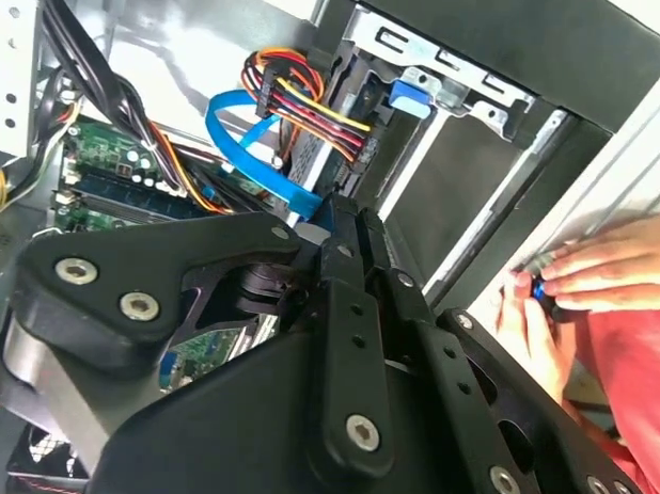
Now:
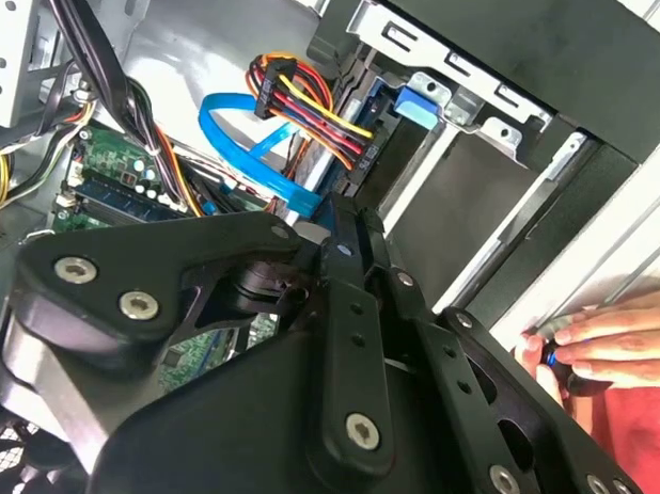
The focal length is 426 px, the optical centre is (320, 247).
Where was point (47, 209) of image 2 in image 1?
[46, 206]
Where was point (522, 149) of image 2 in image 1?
[509, 128]
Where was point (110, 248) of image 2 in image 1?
on the gripper
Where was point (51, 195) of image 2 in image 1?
[48, 192]
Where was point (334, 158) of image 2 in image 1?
[334, 149]
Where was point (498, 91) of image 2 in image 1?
[485, 80]
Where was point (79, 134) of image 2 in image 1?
[68, 132]
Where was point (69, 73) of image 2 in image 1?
[58, 78]
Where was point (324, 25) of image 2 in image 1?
[319, 35]
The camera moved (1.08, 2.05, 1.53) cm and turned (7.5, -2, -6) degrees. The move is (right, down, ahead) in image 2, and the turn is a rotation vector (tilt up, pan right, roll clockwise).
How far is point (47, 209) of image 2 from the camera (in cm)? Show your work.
Match in image 1: (46, 206)
Lens distortion: small
Without the rotation = (46, 206) rotated by (-7.5, 2, 6) degrees = (71, 235)
Parallax in y = 235 − 209 = 26 px
Pixels from centre = 235 − 247 = -12 px
Depth = (focal length × move down − pixels from centre × move ahead) ÷ parallax = (426 × 2.05 − (-12) × 1.53) ÷ 26 = (873.3 − (-18.36)) ÷ 26 = 891.66 ÷ 26 = 34.3 cm
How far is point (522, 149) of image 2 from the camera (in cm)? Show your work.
Match in image 1: (509, 128)
Lens distortion: small
Without the rotation = (509, 128) rotated by (-7.5, 2, 6) degrees = (531, 206)
Parallax in y = 206 − 149 = 57 px
Pixels from centre = 206 − 247 = -41 px
Depth = (focal length × move down − pixels from centre × move ahead) ÷ parallax = (426 × 2.05 − (-41) × 1.53) ÷ 57 = (873.3 − (-62.73)) ÷ 57 = 936.03 ÷ 57 = 16.4 cm
